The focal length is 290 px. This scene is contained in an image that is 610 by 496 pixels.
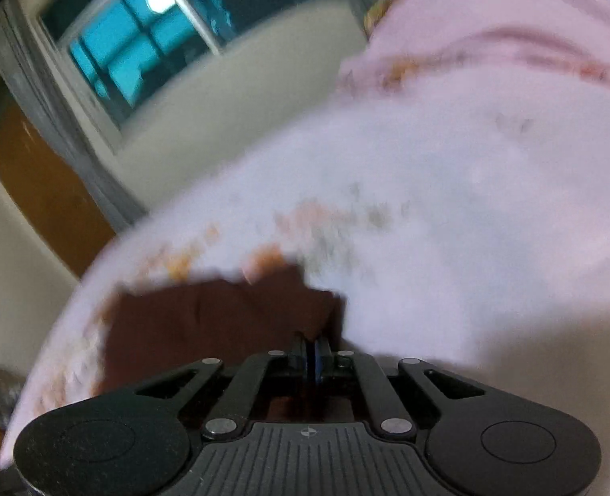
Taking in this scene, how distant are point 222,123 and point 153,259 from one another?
4.234 feet

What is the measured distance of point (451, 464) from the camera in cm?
3.9

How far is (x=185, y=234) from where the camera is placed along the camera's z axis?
495 mm

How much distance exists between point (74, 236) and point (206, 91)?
1.526 metres

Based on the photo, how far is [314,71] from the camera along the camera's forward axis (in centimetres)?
142.3

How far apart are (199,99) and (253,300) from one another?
5.422 ft

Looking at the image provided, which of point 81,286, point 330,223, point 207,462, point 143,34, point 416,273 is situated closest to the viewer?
point 207,462

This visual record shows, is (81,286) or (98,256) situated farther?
(98,256)

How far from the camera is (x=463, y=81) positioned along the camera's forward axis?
32.6 cm

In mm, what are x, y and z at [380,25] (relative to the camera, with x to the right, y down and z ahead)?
(153, -465, 475)

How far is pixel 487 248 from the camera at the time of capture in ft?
0.503

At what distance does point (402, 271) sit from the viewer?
0.177 m

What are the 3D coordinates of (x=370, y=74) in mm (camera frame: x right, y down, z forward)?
(135, -367, 540)

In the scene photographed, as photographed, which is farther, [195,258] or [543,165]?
[195,258]

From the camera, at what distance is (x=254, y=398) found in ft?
0.217

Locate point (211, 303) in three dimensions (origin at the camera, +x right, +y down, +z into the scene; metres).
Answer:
(-0.073, 0.043, 0.221)

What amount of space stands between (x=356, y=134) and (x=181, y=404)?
42.0cm

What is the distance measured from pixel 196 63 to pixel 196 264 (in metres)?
1.580

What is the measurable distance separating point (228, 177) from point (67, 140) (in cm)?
153.7

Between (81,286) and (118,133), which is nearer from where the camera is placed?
(81,286)

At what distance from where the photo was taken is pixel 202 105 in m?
1.494

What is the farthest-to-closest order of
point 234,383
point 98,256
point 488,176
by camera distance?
1. point 98,256
2. point 488,176
3. point 234,383

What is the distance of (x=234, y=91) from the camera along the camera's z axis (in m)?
1.469
